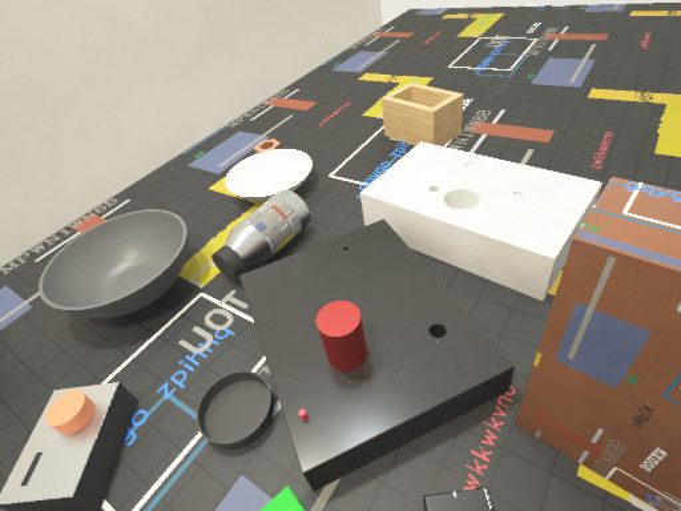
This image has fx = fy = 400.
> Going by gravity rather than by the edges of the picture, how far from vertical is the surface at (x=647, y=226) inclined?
around 90°
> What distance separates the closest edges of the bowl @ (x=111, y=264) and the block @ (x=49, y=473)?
around 0.06 m
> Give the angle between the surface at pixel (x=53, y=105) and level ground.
around 90°
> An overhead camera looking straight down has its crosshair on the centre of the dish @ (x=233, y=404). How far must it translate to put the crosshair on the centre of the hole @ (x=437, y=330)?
around 0.15 m
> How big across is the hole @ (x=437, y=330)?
around 0.01 m
